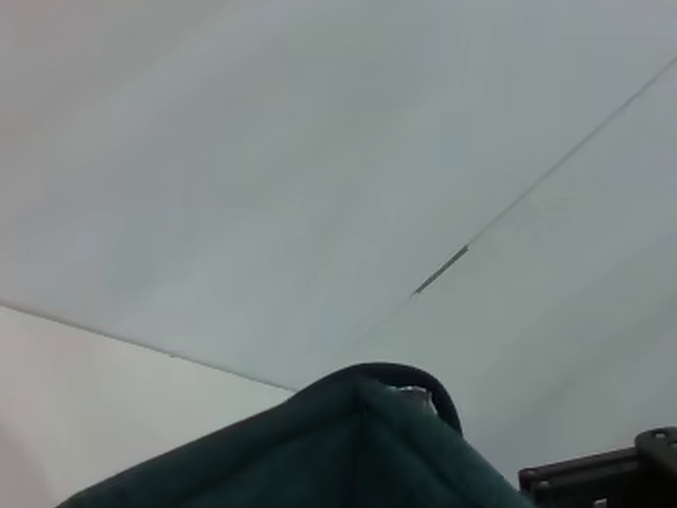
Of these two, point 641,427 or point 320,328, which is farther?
point 641,427

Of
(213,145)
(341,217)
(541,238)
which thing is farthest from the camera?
(541,238)

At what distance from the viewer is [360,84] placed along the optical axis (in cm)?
53.5

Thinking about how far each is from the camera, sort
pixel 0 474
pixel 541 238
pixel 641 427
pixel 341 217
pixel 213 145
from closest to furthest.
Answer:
pixel 0 474 < pixel 213 145 < pixel 341 217 < pixel 541 238 < pixel 641 427

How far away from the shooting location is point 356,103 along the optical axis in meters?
0.544

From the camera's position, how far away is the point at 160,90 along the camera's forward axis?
18.77 inches

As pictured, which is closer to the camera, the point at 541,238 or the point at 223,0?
the point at 223,0

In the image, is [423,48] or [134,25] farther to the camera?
[423,48]

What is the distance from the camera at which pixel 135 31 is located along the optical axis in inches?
17.66

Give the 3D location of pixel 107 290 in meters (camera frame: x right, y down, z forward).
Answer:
(-0.109, 0.017, 0.555)

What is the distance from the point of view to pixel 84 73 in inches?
17.73

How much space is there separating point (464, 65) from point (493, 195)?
12.1 cm

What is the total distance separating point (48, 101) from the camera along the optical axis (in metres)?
0.452

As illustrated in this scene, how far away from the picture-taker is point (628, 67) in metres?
0.640

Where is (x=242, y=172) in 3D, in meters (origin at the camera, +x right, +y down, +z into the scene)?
(-0.044, -0.037, 0.539)

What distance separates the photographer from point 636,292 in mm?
887

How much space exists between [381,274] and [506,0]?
0.189m

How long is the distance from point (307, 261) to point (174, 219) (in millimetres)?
102

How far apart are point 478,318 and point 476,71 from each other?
24.8 cm

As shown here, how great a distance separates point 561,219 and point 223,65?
317mm

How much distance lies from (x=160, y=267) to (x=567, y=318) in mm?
394

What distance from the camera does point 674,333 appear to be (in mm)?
1003

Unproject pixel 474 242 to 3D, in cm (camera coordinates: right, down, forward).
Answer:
(8.2, -0.7, 69.8)
